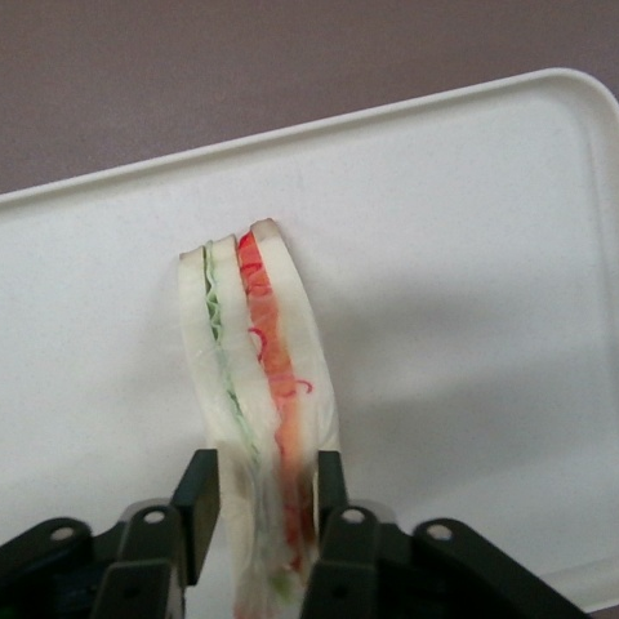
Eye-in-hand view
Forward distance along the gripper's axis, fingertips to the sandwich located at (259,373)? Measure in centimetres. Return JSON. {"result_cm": 2.2}
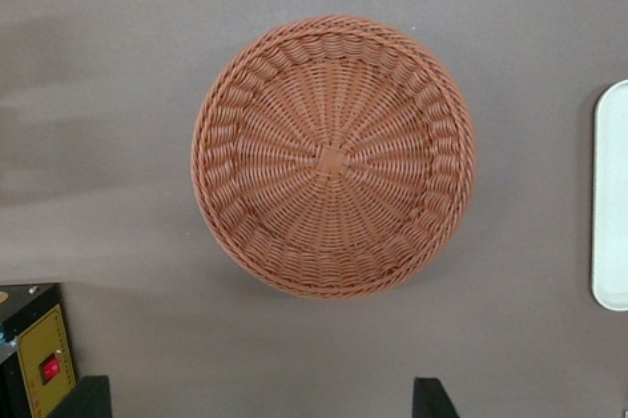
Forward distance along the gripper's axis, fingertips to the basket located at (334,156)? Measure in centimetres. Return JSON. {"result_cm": 42.1}
